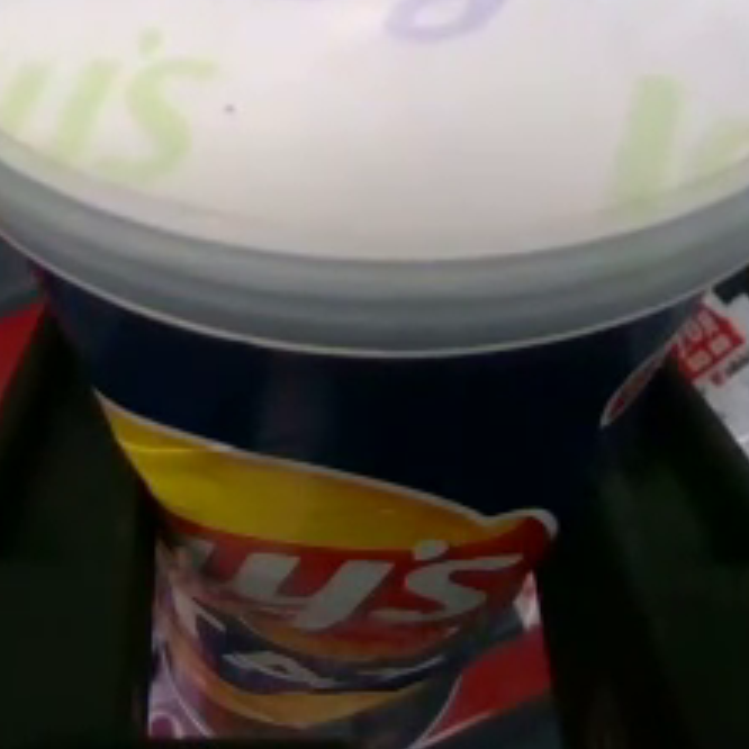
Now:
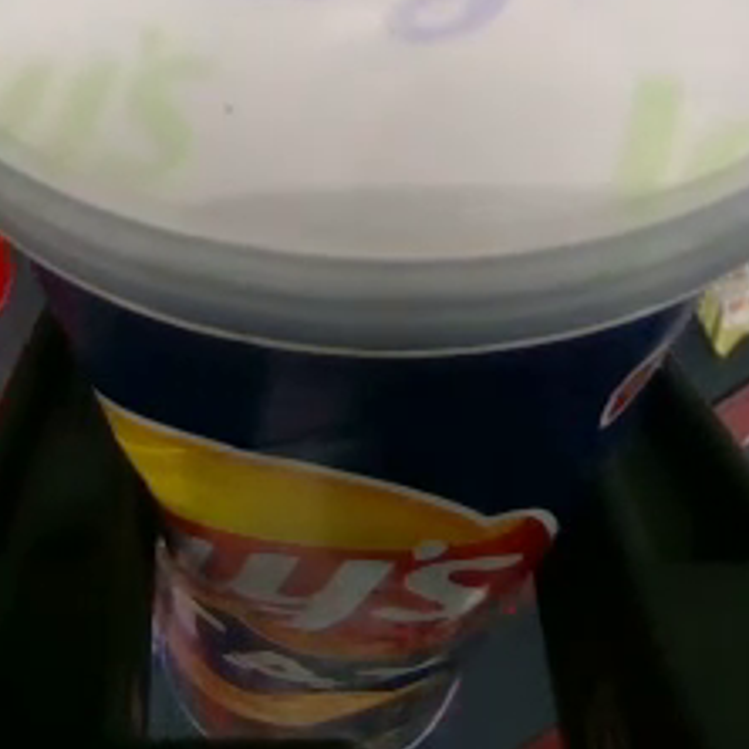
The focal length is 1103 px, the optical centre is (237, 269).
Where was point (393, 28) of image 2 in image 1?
moved
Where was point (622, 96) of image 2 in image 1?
on the gripper
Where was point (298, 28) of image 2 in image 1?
moved
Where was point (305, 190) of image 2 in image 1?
moved
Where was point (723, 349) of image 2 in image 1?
out of view
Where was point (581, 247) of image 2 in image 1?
on the gripper
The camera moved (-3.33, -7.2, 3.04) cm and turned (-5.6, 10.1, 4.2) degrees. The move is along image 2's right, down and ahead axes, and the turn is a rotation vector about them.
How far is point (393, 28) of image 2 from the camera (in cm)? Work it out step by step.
Match in image 1: it moved, so can't triangulate
Depth by eye ≈ 5.8 cm
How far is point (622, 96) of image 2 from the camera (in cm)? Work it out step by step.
Match in image 1: it moves with the camera, so can't triangulate
Depth by eye ≈ 5.6 cm
